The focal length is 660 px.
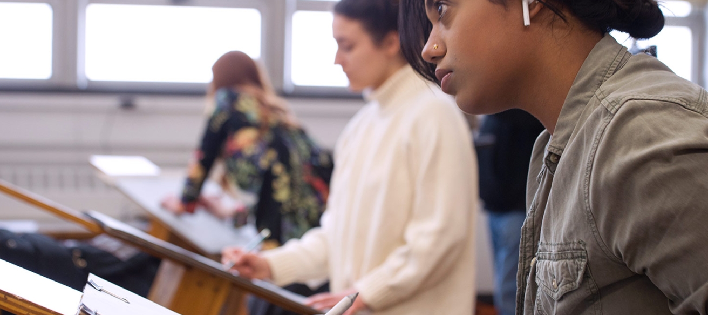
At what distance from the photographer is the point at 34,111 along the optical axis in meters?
3.76

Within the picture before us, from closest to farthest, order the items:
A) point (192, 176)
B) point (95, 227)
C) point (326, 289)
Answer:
point (95, 227)
point (326, 289)
point (192, 176)

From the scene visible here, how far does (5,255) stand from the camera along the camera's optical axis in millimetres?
1752

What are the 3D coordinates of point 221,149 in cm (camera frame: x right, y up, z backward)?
(-51, 3, -256)

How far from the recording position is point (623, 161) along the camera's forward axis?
57 cm

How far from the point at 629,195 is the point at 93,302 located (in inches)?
20.0

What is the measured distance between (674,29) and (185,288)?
3.74m

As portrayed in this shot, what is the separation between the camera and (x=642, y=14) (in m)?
0.74

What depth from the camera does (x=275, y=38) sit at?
13.4 ft

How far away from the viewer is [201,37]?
4131 millimetres

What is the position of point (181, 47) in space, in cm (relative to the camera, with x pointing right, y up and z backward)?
(-107, 68, -411)

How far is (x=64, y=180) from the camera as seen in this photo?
12.4ft

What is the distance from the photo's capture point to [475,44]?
741mm

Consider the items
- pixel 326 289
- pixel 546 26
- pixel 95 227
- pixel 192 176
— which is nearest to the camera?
pixel 546 26

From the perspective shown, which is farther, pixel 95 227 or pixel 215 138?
pixel 215 138

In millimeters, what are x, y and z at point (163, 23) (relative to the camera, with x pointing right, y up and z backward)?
(-1160, 816, -4056)

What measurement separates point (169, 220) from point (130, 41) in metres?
2.14

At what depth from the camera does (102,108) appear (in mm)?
3822

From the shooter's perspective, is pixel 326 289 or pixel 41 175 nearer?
pixel 326 289

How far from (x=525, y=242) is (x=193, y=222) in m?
1.77

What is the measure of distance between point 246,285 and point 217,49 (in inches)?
121

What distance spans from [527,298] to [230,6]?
3.63m

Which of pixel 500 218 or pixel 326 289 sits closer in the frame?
pixel 326 289
